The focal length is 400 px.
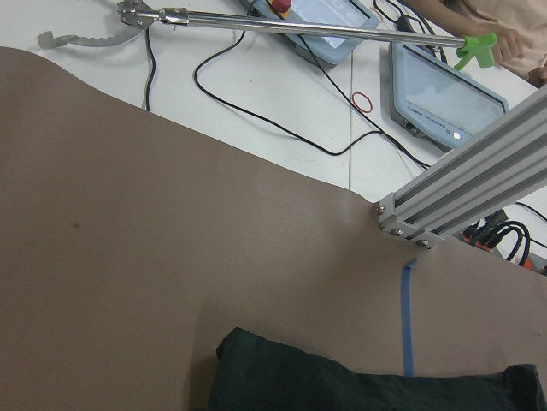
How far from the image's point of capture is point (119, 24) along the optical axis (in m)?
0.503

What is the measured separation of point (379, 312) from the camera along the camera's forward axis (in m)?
0.343

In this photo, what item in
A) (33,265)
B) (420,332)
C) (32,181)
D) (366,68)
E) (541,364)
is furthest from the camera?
(366,68)

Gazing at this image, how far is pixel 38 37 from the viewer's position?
0.427m

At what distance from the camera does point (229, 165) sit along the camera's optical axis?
34.4 centimetres

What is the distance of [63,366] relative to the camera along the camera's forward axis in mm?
226

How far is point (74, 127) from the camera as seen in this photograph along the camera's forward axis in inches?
11.70

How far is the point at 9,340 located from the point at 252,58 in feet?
1.593

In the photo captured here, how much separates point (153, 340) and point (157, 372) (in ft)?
0.064

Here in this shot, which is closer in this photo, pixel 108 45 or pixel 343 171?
pixel 108 45

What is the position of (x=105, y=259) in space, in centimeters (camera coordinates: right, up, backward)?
(-11.2, -3.4, -26.4)

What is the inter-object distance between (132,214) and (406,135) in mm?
521

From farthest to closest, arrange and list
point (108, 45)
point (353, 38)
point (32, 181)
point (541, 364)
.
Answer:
point (353, 38)
point (108, 45)
point (541, 364)
point (32, 181)

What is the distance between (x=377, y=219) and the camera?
38.7cm

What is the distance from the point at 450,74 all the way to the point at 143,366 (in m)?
0.785

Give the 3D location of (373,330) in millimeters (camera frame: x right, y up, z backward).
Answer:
(83, -102, -331)

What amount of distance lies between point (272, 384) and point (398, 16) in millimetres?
854

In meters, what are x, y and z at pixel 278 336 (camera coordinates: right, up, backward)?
(0.003, -0.094, -0.292)

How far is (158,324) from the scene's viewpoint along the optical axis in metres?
0.259

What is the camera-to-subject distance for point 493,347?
1.264ft

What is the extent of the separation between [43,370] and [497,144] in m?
0.329

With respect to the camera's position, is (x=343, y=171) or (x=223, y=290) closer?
(x=223, y=290)

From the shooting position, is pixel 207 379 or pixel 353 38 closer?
pixel 207 379
